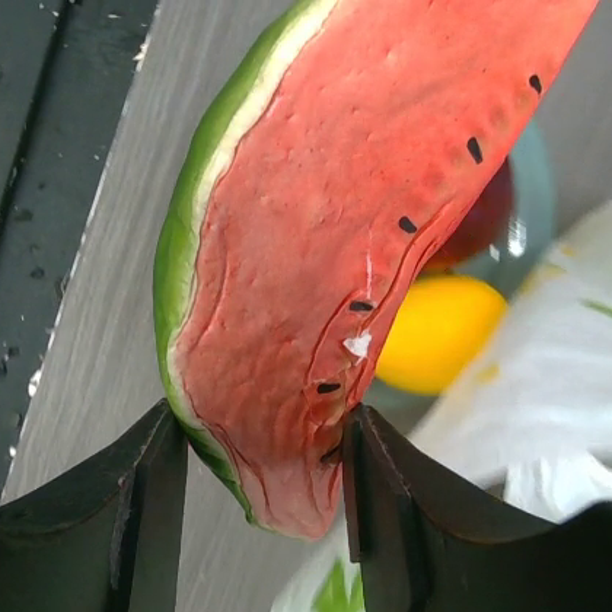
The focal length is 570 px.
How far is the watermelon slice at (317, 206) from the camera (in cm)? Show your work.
Physical span ≈ 5.4 cm
Edges: (193, 142), (427, 263)
Span in pixels = sqrt((427 - 193)^2 + (263 - 142)^2) = 263 px
Distance = focal length * physical span / span in pixels = 570 * 5.4 / 263 = 11.7 cm
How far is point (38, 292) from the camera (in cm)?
31.9
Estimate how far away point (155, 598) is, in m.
0.10
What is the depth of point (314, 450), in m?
0.14
